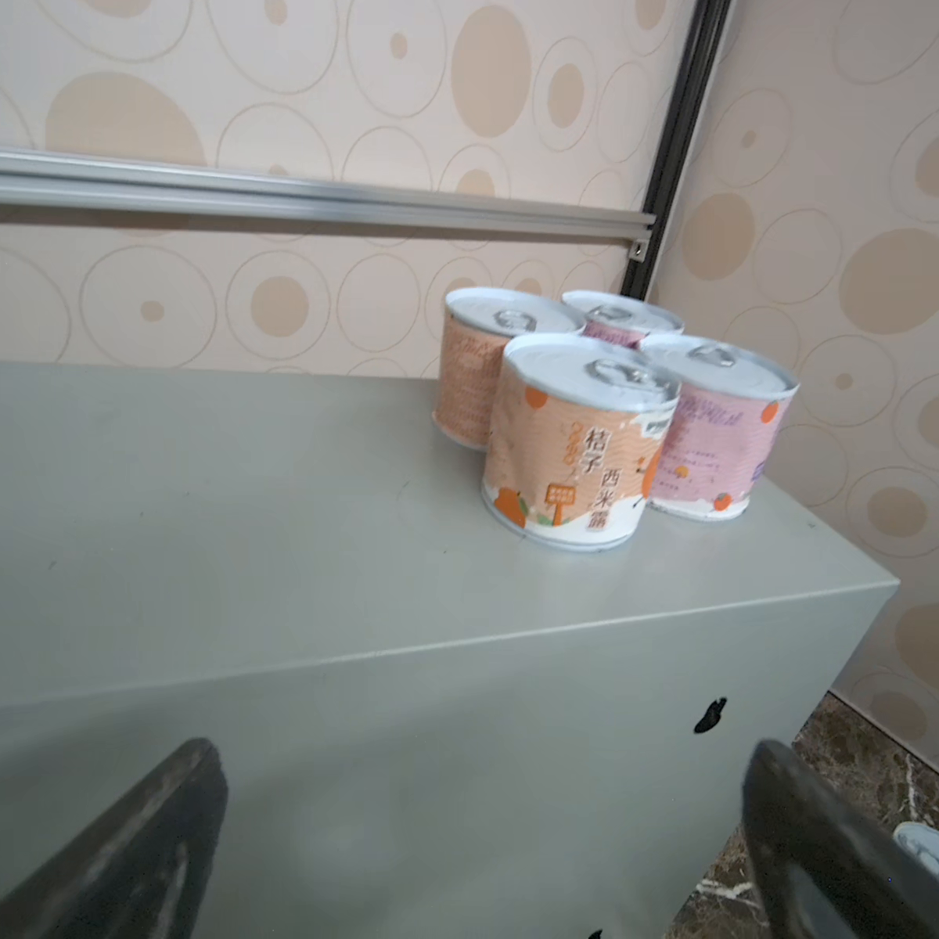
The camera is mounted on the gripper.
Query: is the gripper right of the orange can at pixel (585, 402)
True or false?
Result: false
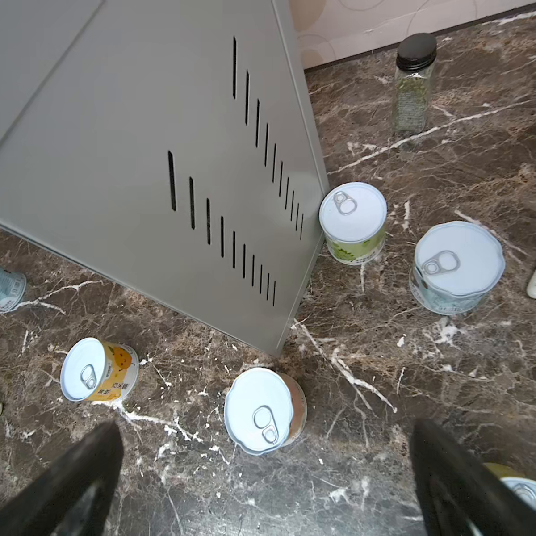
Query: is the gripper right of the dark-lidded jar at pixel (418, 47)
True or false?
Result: false
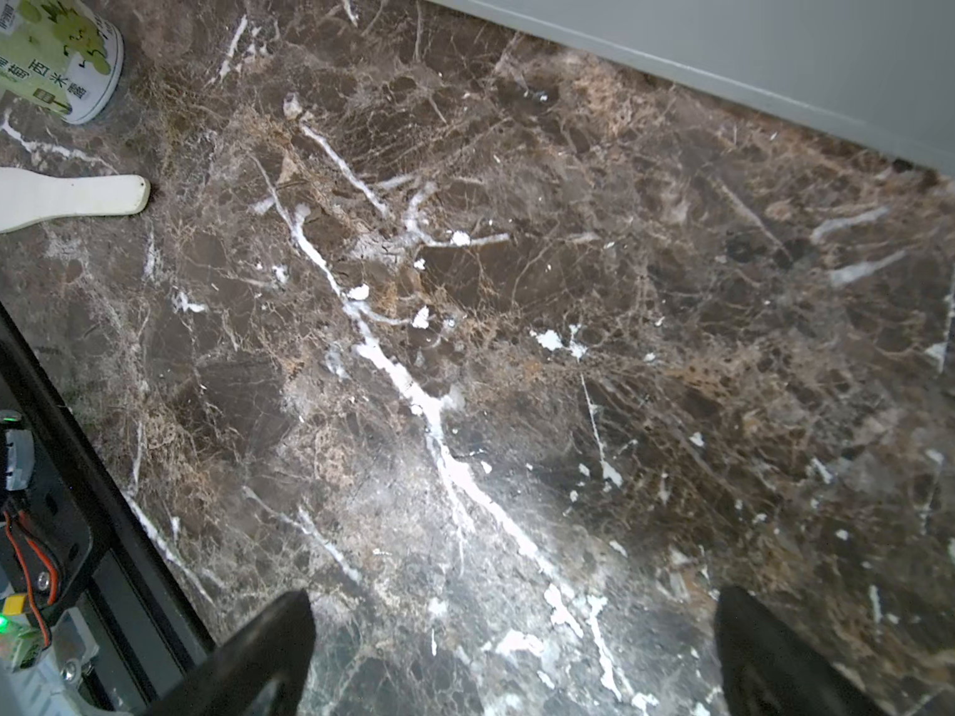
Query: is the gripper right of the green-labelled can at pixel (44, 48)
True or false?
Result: true
